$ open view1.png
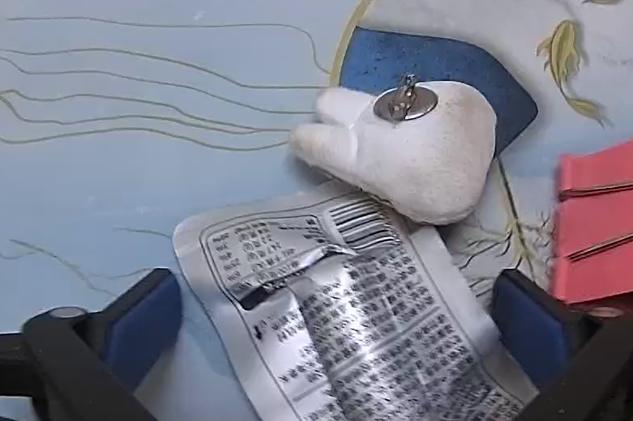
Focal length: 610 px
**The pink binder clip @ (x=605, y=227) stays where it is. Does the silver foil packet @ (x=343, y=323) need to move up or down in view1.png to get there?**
up

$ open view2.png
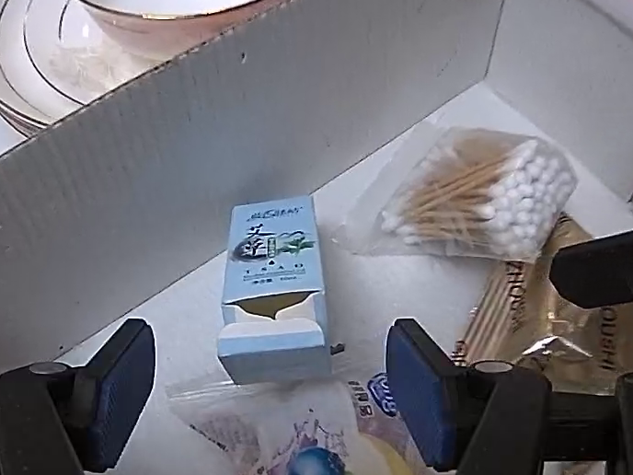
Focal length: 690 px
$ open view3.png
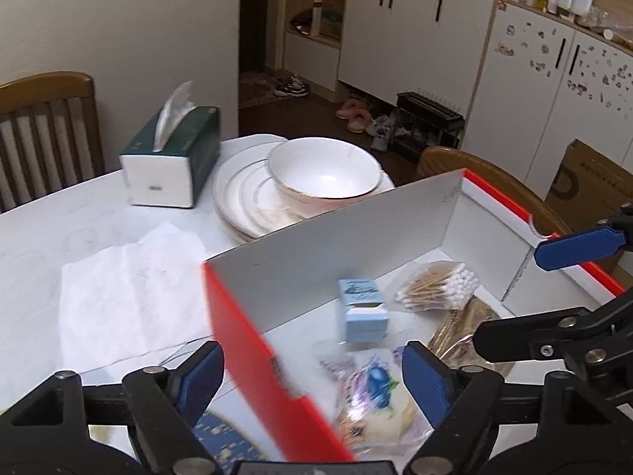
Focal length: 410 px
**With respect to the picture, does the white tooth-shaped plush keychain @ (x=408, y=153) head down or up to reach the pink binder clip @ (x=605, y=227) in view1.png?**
down

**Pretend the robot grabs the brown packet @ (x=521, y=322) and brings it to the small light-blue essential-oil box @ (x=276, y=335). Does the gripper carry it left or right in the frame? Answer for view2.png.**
left

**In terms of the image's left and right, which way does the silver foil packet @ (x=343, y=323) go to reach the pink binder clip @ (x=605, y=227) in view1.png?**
right

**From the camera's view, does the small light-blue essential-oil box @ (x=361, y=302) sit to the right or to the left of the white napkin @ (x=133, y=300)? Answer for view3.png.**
right

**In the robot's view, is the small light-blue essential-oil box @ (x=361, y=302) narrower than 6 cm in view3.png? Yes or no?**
yes

